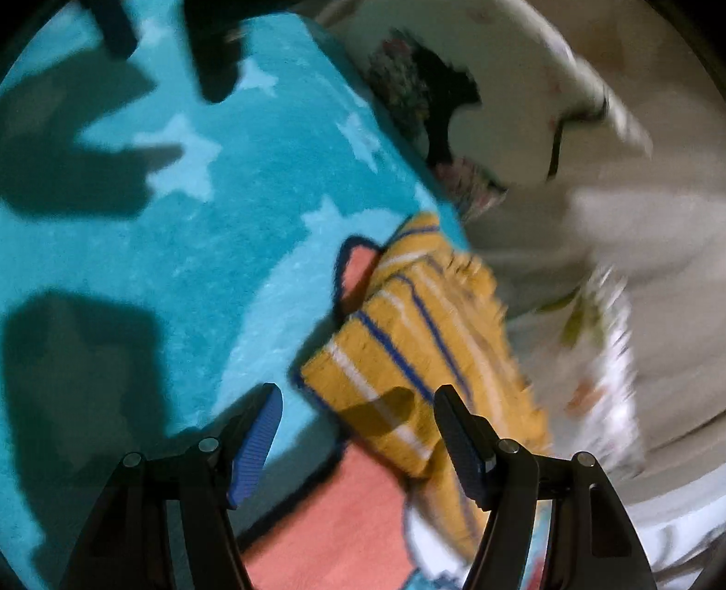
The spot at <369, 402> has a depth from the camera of 12 cm.
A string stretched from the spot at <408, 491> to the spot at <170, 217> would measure 20 cm.
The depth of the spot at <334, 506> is 11 cm.
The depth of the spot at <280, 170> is 15 cm.
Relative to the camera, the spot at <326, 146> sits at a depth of 19 cm.
